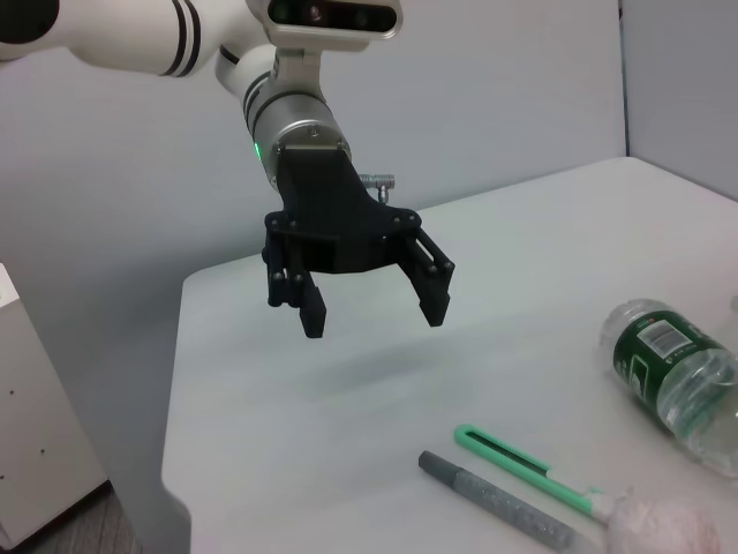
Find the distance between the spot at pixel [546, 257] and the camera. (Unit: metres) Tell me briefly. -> About 0.707 m from the camera.
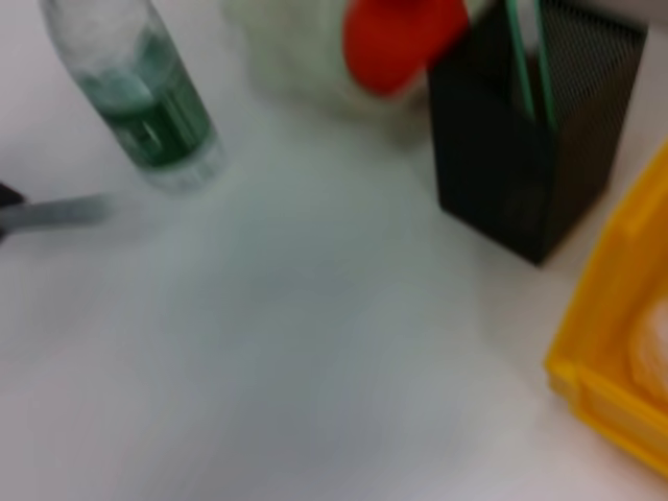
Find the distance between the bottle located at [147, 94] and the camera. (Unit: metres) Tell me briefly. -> About 0.358 m from the camera.
